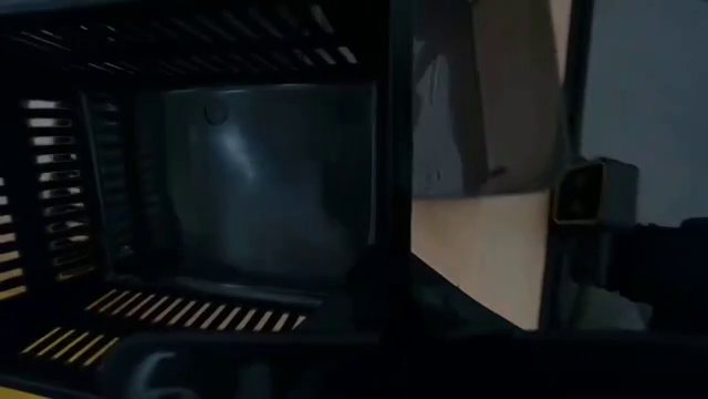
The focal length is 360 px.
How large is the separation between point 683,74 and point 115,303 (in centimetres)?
51.3

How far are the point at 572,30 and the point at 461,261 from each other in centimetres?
23.7

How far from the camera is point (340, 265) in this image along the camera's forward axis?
0.233 meters

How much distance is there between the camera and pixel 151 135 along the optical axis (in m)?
0.255

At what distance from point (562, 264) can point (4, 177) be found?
15.48 inches

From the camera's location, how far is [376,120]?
215mm

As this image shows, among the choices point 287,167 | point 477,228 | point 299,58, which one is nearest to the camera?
point 299,58

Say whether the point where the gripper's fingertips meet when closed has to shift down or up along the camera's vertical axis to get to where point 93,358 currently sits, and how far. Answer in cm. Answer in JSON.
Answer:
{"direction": "down", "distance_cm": 6.4}

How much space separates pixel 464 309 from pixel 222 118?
8.63 inches

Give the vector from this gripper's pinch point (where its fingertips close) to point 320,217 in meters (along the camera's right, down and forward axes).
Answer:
(-0.034, -0.009, 0.123)

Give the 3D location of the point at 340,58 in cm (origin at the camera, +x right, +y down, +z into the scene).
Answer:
(-0.9, -7.8, 19.2)

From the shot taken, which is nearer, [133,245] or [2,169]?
[2,169]

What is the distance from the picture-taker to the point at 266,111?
0.762ft

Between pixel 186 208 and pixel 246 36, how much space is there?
137mm

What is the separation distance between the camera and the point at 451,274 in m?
0.280

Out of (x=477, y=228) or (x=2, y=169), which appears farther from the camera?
(x=477, y=228)

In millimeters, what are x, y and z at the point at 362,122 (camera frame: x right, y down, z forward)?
(3, -49, 217)

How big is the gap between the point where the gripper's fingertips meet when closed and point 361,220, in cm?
11.6

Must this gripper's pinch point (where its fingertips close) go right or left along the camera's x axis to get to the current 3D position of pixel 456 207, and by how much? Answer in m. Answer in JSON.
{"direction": "right", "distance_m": 0.070}

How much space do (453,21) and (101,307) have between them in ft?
1.134

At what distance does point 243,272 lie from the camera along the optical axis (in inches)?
9.81

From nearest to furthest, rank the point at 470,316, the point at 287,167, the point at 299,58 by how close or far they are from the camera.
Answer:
the point at 470,316
the point at 299,58
the point at 287,167

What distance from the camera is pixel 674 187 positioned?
0.316m

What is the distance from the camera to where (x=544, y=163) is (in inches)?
11.91

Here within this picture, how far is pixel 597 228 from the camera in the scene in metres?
0.252

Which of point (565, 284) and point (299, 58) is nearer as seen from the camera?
point (299, 58)

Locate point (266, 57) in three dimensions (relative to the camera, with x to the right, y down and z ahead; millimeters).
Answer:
(-50, -80, 195)
